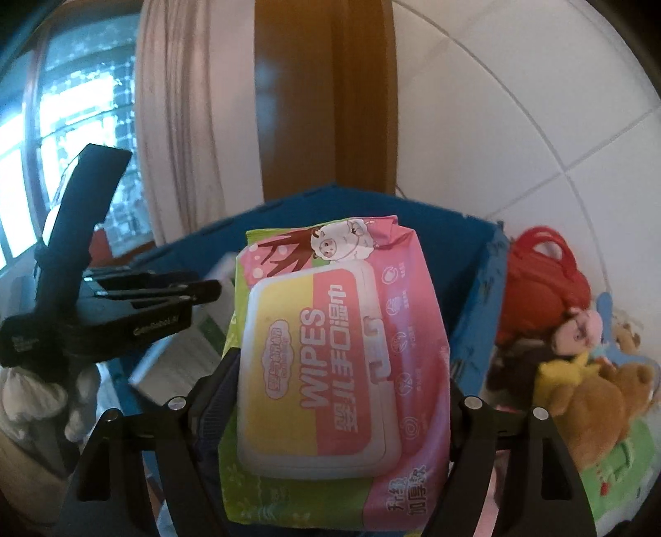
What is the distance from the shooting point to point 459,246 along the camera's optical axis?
46.7 centimetres

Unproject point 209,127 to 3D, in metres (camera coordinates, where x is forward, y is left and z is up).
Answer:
(1.043, 0.604, 0.799)

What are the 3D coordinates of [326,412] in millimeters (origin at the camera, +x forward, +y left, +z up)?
(81, 0, -46)

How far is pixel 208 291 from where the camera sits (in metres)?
0.176

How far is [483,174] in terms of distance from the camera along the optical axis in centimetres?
48.8

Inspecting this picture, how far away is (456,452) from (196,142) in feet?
4.621

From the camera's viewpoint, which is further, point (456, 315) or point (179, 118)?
point (179, 118)

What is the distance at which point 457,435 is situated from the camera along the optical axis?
2.53 inches

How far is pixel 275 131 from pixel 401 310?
2.370 ft

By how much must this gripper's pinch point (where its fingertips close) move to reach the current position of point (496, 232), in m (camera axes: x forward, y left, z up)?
(0.200, -0.265, 0.114)

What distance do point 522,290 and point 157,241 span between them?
4.508ft

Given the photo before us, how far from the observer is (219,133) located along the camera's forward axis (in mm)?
1070

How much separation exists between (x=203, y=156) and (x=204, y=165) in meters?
0.045

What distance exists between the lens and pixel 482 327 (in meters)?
0.177

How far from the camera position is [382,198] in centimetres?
53.8

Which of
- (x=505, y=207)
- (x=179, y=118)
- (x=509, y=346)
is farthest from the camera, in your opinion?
(x=179, y=118)

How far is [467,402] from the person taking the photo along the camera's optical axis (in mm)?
73

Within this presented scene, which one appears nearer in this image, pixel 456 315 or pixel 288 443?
pixel 288 443

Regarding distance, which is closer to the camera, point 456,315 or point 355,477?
point 355,477

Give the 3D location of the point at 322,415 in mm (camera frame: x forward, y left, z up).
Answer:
(80, 1, -47)

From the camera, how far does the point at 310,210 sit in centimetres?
53.1

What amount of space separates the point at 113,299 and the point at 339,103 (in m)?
0.603

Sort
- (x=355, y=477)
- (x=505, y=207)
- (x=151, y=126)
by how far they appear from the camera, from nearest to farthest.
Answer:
(x=355, y=477)
(x=505, y=207)
(x=151, y=126)

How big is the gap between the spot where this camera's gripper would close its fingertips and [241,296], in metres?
0.054

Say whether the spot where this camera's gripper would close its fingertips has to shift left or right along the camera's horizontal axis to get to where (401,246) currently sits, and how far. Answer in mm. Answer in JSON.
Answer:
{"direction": "right", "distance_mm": 35}

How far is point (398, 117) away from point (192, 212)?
107.1 centimetres

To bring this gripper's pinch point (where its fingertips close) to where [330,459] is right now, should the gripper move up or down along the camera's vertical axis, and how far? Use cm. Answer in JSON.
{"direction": "down", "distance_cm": 2.4}
